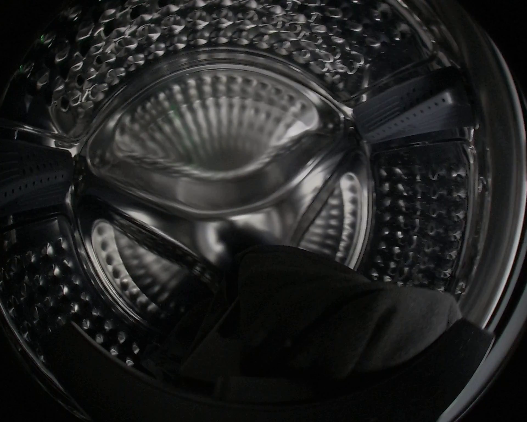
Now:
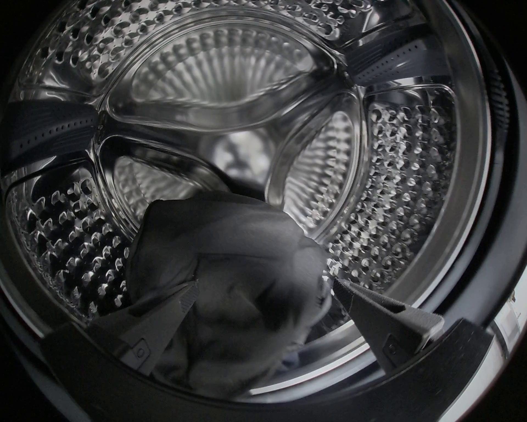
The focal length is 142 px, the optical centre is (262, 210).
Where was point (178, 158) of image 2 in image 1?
[167, 239]
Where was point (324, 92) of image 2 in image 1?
[334, 152]
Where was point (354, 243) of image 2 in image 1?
hidden
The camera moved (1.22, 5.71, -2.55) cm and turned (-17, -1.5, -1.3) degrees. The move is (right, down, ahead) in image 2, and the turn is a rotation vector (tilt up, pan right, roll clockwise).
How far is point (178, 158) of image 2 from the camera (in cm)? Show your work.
Same point in image 1: (167, 239)
Lens distortion: too large to triangulate
Depth ≈ 16.7 cm
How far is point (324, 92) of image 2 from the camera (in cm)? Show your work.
Same point in image 1: (334, 152)
Lens distortion: too large to triangulate
Depth ≈ 17.7 cm
